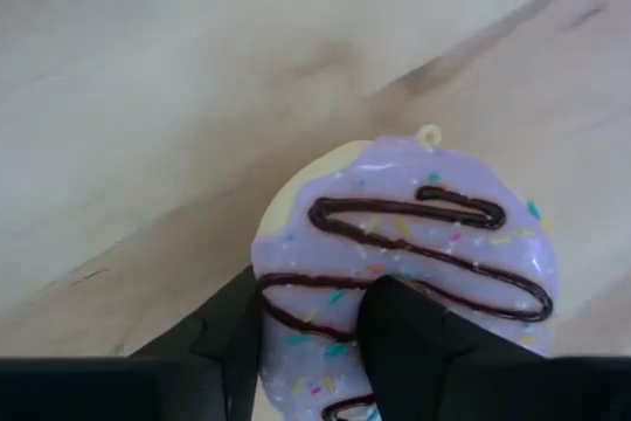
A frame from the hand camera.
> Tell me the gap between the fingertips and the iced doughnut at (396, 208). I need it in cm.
3.6 cm
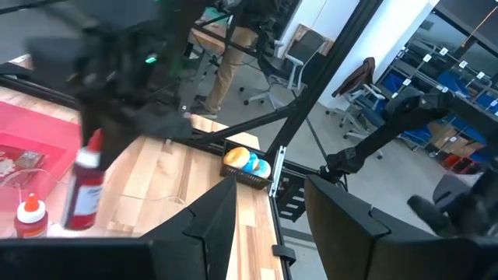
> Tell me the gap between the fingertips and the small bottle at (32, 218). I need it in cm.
37.0 cm
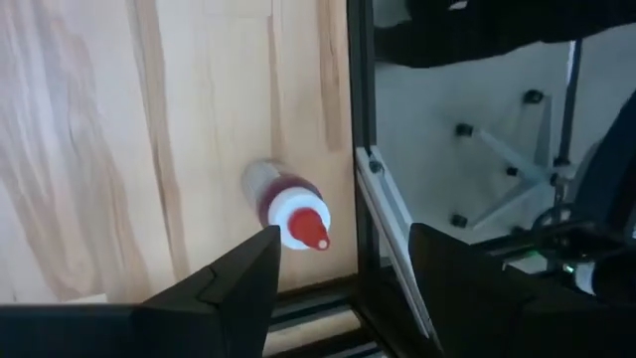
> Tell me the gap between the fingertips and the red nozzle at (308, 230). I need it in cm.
3.9 cm
